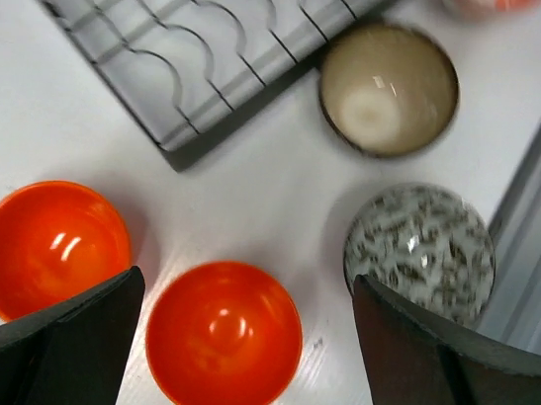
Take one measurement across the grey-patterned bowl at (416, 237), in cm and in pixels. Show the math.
Real size: about 11.3 cm
Edges: (352, 226), (493, 269)
Size in the image = sqrt((493 - 352)^2 + (269 - 226)^2) = 147 px
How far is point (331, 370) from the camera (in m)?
0.335
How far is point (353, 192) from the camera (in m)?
0.350
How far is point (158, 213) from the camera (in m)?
0.339
